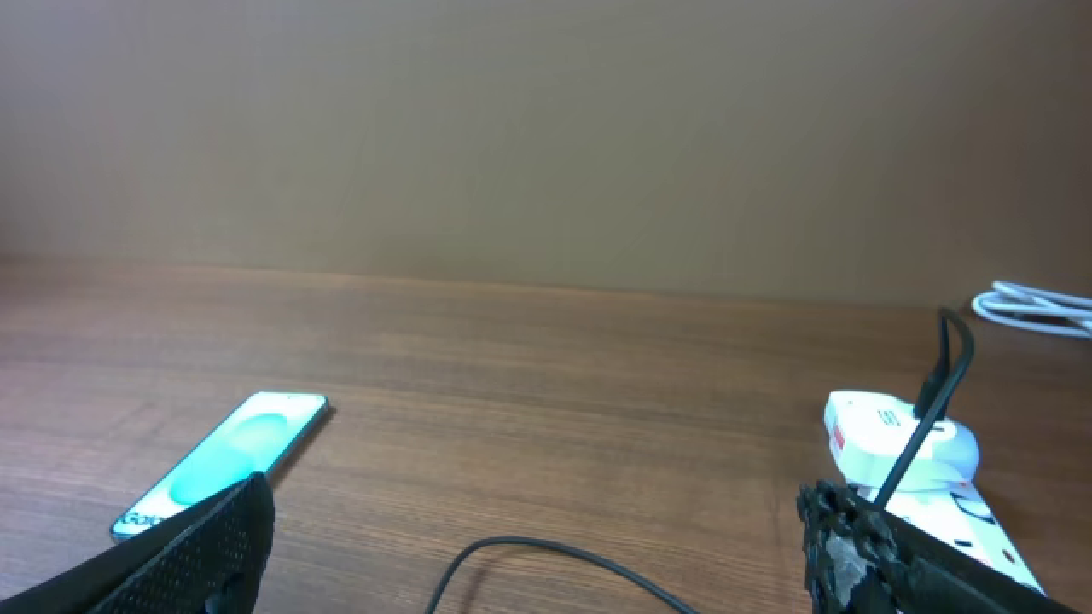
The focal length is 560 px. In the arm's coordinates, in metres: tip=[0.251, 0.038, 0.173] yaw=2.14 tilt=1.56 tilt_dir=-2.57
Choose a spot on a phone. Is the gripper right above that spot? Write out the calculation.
Phone: at (248, 444)
Going straight down, the gripper lands: below the picture
Gap right in the picture ~ -0.211 m
Gap up in the picture ~ 0.236 m
Picture right, in the arm's axes = (cos(yaw), sin(yaw)) = (cos(2.14), sin(2.14)) = (-0.539, 0.842)
Picture up, in the arm's axes = (-sin(yaw), cos(yaw)) = (-0.842, -0.539)
Move = gap right * picture right + gap up * picture up = -0.211 * (-0.539, 0.842) + 0.236 * (-0.842, -0.539) = (-0.085, -0.305) m
Target = tip + move = (0.251, 0.038) + (-0.085, -0.305) = (0.166, -0.267) m
Distance to move = sqrt((-0.085)**2 + (-0.305)**2) = 0.317 m
Lined up (within 0.02 m)? 0.317 >= 0.02, so no
